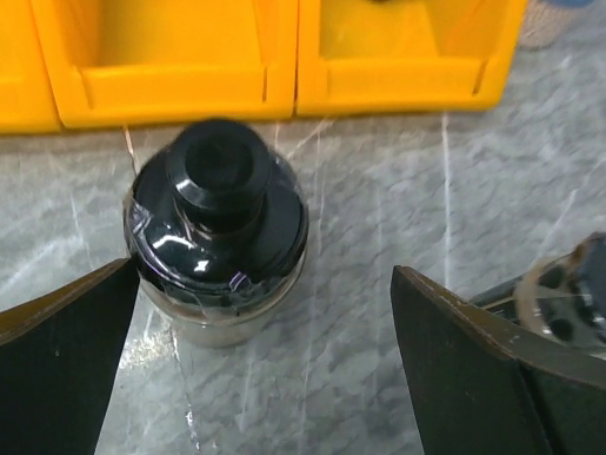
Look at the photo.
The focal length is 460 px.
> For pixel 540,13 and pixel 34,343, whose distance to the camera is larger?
pixel 540,13
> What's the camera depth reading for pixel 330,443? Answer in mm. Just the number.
223
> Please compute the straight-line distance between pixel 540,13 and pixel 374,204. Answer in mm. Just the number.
168
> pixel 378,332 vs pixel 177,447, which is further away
pixel 378,332
